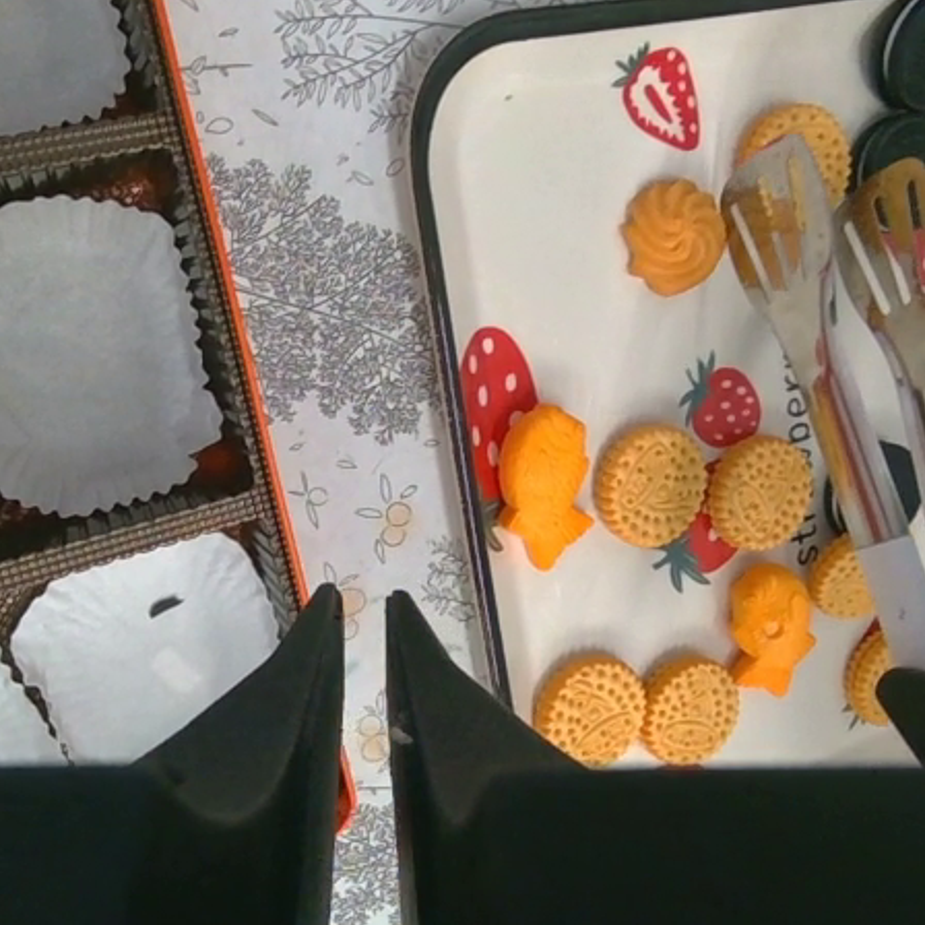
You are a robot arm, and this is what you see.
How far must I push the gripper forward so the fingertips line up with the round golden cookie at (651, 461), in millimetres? Approximately 147 millimetres
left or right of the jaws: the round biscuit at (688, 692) Right
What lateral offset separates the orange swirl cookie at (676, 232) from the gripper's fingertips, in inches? Right by 4.4 inches
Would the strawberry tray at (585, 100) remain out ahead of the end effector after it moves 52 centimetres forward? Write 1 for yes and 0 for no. 0
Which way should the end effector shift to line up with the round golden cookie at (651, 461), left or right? Right
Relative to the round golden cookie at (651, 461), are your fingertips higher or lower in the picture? Lower
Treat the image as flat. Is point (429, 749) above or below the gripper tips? Below
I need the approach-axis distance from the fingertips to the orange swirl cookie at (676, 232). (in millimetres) Approximately 202 millimetres
